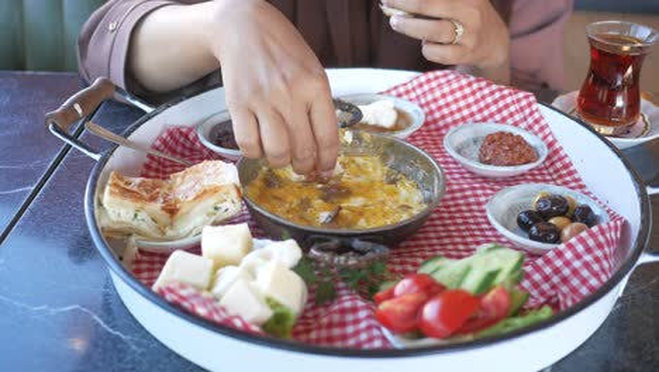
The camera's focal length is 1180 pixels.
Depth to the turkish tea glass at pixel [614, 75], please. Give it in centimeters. 104.3
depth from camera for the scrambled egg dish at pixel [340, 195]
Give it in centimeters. 93.6
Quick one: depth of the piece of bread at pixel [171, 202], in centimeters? 87.6
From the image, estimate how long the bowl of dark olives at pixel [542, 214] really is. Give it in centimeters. 9.2
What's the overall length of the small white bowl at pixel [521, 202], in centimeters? 9.0
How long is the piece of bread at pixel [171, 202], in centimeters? 10.4
